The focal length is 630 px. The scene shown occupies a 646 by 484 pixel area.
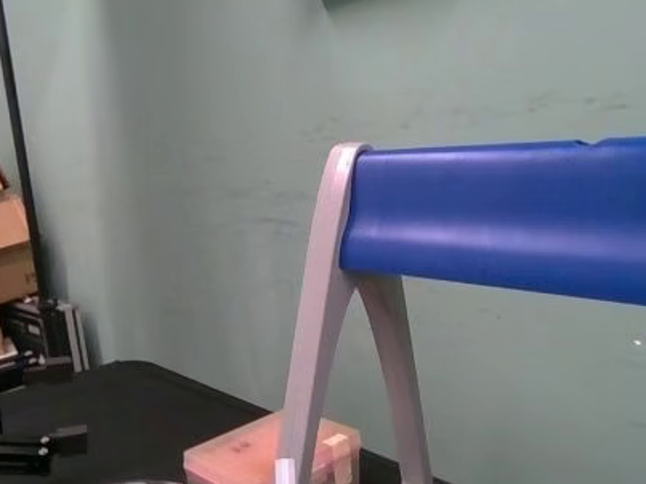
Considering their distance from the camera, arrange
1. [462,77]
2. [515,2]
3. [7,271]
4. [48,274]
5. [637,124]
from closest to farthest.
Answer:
[637,124]
[515,2]
[462,77]
[7,271]
[48,274]

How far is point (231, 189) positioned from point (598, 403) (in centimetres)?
67.0

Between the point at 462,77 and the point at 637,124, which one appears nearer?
the point at 637,124

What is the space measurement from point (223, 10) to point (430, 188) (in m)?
0.813

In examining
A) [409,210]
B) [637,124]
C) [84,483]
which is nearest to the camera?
[409,210]

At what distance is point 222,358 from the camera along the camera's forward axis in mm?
1219

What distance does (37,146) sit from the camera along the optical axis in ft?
5.574

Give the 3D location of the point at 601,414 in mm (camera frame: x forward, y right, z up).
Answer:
(684, 298, -185)

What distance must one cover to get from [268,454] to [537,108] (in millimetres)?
466

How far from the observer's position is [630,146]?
10.63 inches

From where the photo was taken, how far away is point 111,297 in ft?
5.043

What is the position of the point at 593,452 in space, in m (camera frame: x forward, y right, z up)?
(0.696, 0.297, -0.232)

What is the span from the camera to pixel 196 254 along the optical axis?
47.98 inches

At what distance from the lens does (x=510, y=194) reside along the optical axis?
0.302 m

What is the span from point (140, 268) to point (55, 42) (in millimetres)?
586

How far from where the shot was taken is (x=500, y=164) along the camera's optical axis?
1.007 feet

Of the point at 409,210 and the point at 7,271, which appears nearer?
the point at 409,210

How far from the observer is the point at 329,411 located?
1.008m

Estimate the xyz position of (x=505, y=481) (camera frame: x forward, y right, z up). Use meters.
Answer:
(0.783, 0.228, -0.300)

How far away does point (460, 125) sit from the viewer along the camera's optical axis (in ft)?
2.508

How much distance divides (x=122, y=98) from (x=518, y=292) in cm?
93.6

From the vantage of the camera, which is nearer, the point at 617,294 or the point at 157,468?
the point at 617,294

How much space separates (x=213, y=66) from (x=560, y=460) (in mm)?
794
